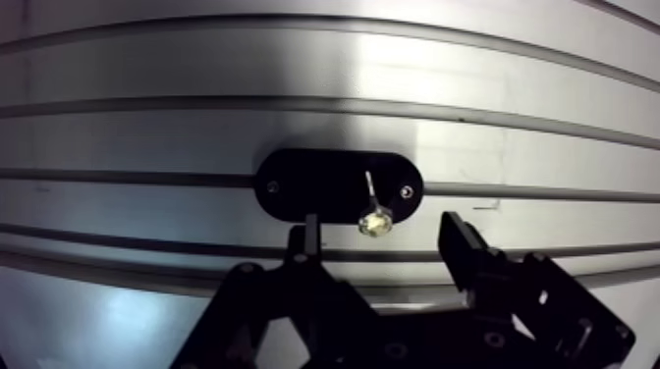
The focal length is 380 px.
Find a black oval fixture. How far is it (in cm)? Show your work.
Location: (313, 184)
Opposite edges: (253, 184), (422, 189)
Apparent size = √((422 - 253)² + (189 - 184)²) = 169 px
True size ≈ 10.5 cm
Distance from the camera = focal length · true size / apparent size = 380 · 10.5 / 169 = 23.6 cm
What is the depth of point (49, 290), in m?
0.248
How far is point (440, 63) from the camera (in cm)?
21.4
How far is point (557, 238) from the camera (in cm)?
25.3
